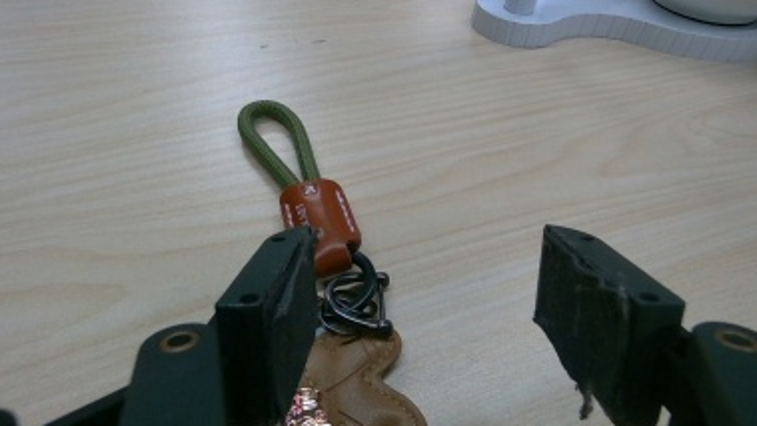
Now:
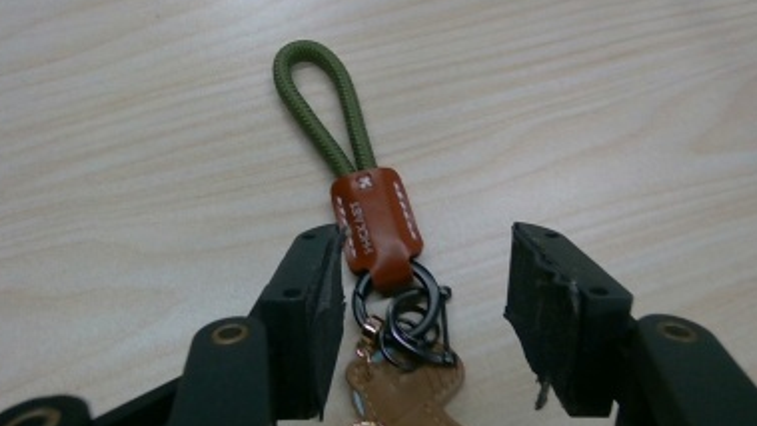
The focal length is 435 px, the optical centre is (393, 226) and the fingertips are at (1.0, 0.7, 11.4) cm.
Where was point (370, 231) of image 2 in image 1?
[312, 226]
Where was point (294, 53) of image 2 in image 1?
[257, 108]
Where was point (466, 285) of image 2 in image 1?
[403, 276]
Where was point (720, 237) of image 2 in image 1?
[634, 235]
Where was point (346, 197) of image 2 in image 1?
[292, 201]
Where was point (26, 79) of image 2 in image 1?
[22, 131]
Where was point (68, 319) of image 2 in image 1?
[14, 310]
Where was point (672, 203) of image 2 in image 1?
[587, 211]
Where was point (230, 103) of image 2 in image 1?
[199, 146]
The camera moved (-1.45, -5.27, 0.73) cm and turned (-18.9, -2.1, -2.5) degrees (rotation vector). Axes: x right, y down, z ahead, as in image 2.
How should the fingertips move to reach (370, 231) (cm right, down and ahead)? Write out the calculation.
Same point in image 1: (312, 226)
Lens distortion: small
With the camera's turn undone = (312, 226) rotated by (18.9, 2.1, 2.5) degrees = (328, 74)
Shift in y = 74 − 231 = -157 px
Pixels from centre = 74 − 226 = -152 px
Depth = (focal length × move down − pixels from centre × move ahead) ÷ shift = (435 × (-5.27) − (-152) × 0.73) ÷ (-157) = (-2292.45 − (-110.96)) ÷ (-157) = -2181.49 ÷ (-157) = 13.9 cm
Right of the camera = (x − centre x) × depth ÷ focal length = (370 − 393) × 13.9 ÷ 435 = -0.7 cm
Down from the camera = (y − centre y) × depth ÷ focal length = (231 − 226) × 13.9 ÷ 435 = 0.2 cm
Offset = (right, down, depth) − fingertips = (-0.7, 0.2, 13.9) − (1.0, 0.7, 11.4) = (-1.7, -0.5, 2.5) cm
Between the fingers? no
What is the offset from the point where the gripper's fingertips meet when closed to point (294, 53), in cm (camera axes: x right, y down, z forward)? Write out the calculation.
Same point in image 1: (257, 108)
Lens distortion: small
With the camera's turn undone = (257, 108) rotated by (18.9, 2.1, 2.5) degrees = (263, -73)
Shift in y = -73 − 53 = -126 px
Pixels from centre = -73 − 226 = -299 px
Depth = (focal length × move down − pixels from centre × move ahead) ÷ shift = (435 × (-5.27) − (-299) × 0.73) ÷ (-126) = (-2292.45 − (-218.27)) ÷ (-126) = -2074.18 ÷ (-126) = 16.5 cm
Right of the camera = (x − centre x) × depth ÷ focal length = (294 − 393) × 16.5 ÷ 435 = -3.8 cm
Down from the camera = (y − centre y) × depth ÷ focal length = (53 − 226) × 16.5 ÷ 435 = -6.6 cm
Offset = (right, down, depth) − fingertips = (-3.8, -6.6, 16.5) − (1.0, 0.7, 11.4) = (-4.8, -7.3, 5.1) cm
Between the fingers? no
